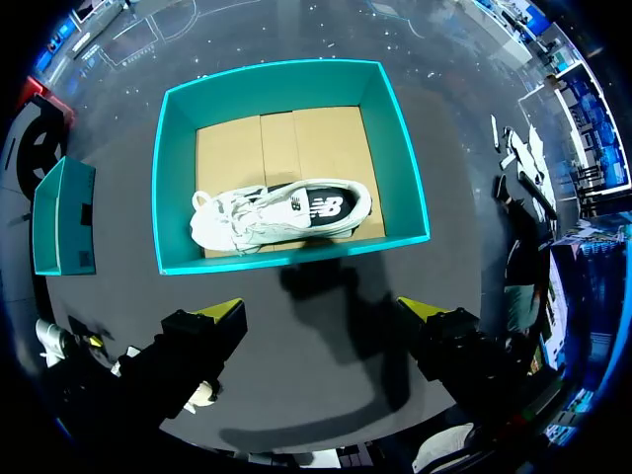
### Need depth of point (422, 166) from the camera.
Point (422, 166) sits about 16.2 inches away.

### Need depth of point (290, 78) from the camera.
Point (290, 78) sits about 11.3 inches away.

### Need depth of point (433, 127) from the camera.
Point (433, 127) sits about 16.7 inches away.

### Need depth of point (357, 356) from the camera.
Point (357, 356) sits about 14.6 inches away.

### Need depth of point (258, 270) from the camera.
Point (258, 270) sits about 14.3 inches away.

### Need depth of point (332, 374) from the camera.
Point (332, 374) sits about 14.3 inches away.

